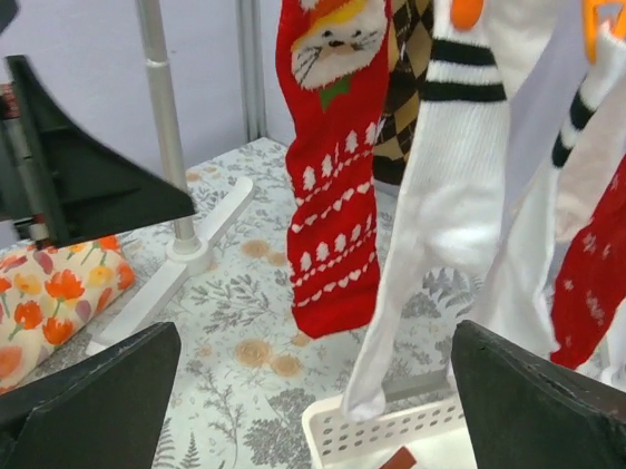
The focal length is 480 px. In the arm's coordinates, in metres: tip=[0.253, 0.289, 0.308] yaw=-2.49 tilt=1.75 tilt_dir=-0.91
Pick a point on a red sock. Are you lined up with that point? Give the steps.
Red sock: at (332, 60)
Where the gripper would land if lowered vertically: below the picture
Gap right in the picture ≈ 0.008 m
Gap up in the picture ≈ 0.152 m
Picture right, in the arm's axes = (cos(yaw), sin(yaw)) = (cos(-2.49), sin(-2.49)) = (-0.795, -0.606)
Picture up, in the arm's axes = (-sin(yaw), cos(yaw)) = (0.606, -0.795)
Move = gap right * picture right + gap up * picture up = 0.008 * (-0.795, -0.606) + 0.152 * (0.606, -0.795) = (0.086, -0.126) m
Target = tip + move = (0.253, 0.289) + (0.086, -0.126) = (0.339, 0.163) m
Distance to move = sqrt(0.086^2 + (-0.126)^2) = 0.153 m
Lined up (within 0.02 m)? 0.153 >= 0.02, so no
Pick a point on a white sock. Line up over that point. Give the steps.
White sock: at (450, 206)
Where the gripper would land if lowered vertically: below the picture
Gap right in the picture ≈ 0.081 m
Gap up in the picture ≈ 0.137 m
Picture right, in the arm's axes = (cos(yaw), sin(yaw)) = (cos(-2.49), sin(-2.49)) = (-0.795, -0.606)
Picture up, in the arm's axes = (-sin(yaw), cos(yaw)) = (0.606, -0.795)
Move = gap right * picture right + gap up * picture up = 0.081 * (-0.795, -0.606) + 0.137 * (0.606, -0.795) = (0.019, -0.158) m
Target = tip + move = (0.253, 0.289) + (0.019, -0.158) = (0.272, 0.131) m
Distance to move = sqrt(0.019^2 + (-0.158)^2) = 0.159 m
Lined up before the move (within 0.02 m)? 0.159 >= 0.02, so no
